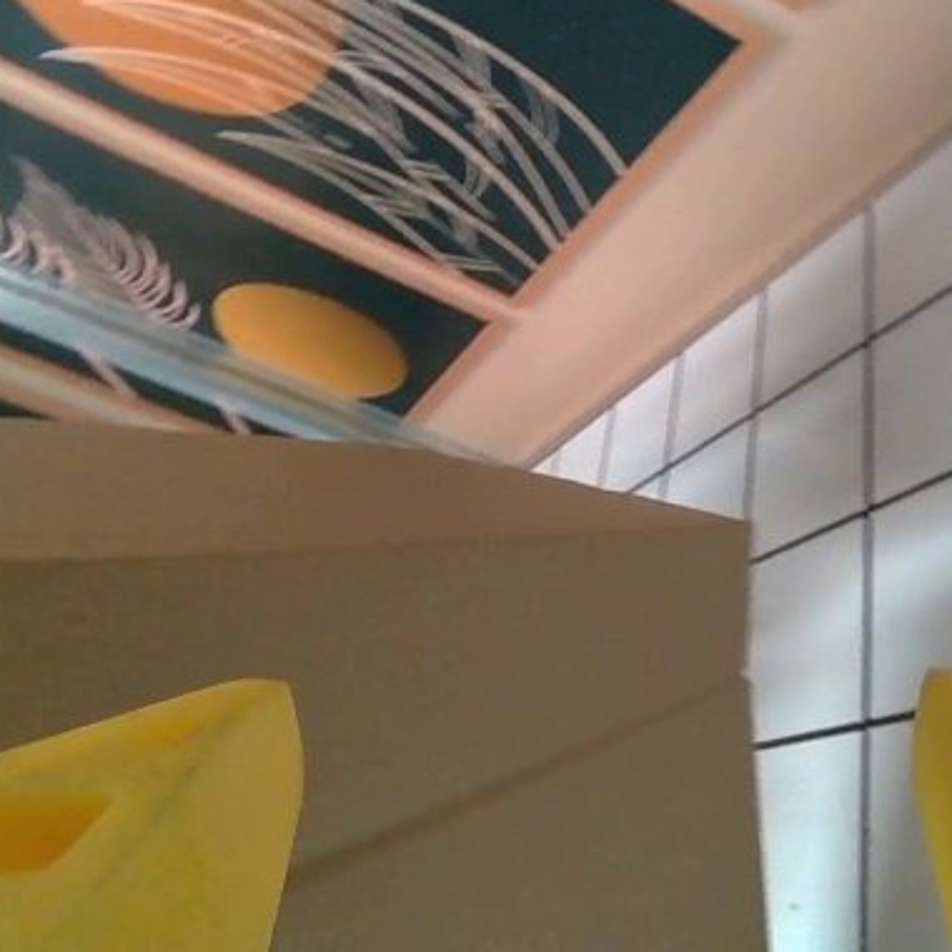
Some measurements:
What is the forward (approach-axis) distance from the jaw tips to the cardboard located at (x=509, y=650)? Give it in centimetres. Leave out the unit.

8.0

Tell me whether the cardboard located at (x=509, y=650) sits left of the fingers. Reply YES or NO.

YES

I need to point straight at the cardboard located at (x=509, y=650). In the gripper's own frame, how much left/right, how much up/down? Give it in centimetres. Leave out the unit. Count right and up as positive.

[-1.7, -6.4]

